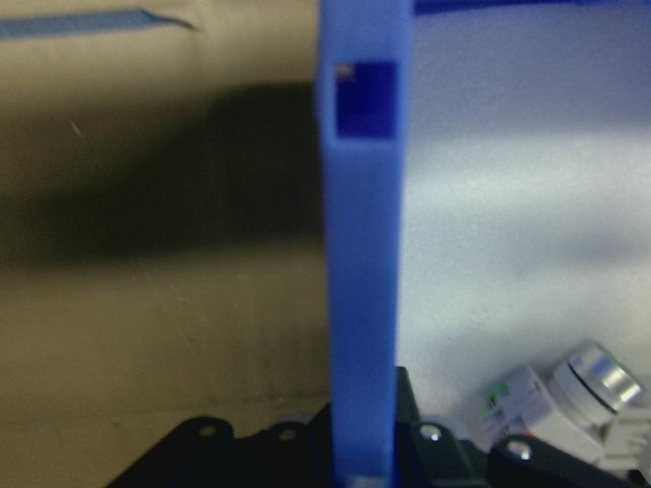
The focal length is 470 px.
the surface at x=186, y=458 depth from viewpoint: 10.3 cm
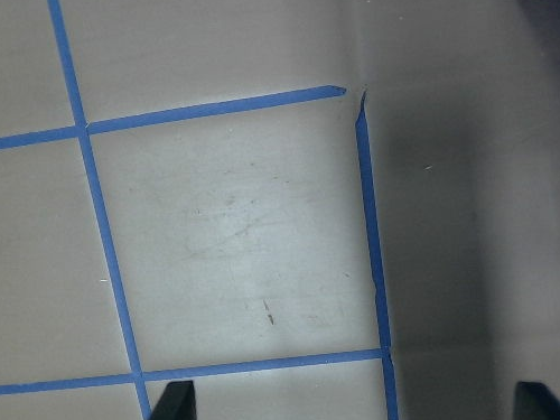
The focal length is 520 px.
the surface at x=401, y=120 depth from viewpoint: 43.0 cm
